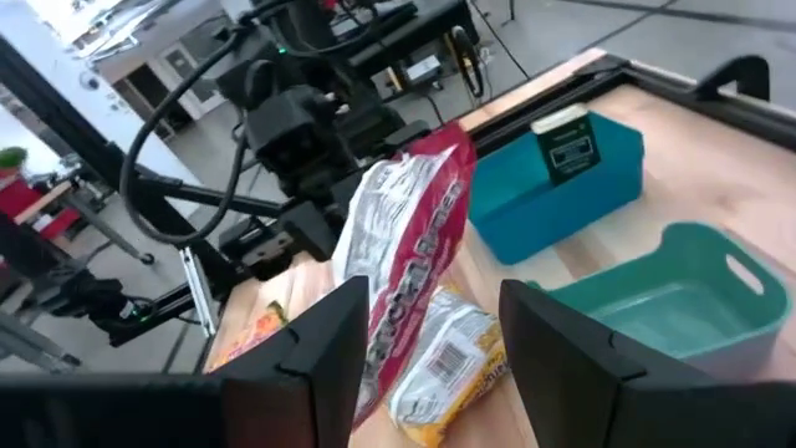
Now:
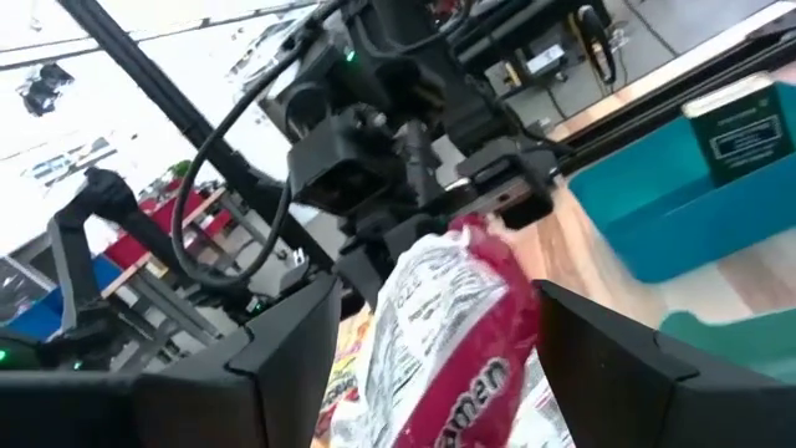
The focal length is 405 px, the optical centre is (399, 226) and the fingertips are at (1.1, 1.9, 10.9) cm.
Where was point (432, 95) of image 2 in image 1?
[342, 90]
